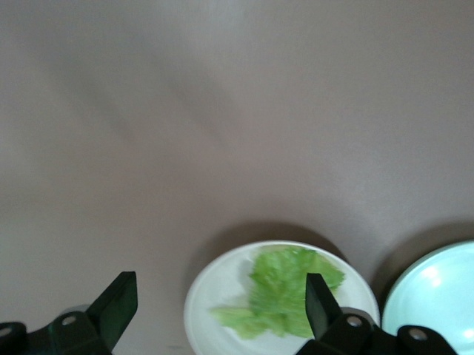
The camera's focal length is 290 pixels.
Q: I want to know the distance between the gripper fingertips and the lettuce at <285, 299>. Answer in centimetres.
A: 20.6 centimetres.
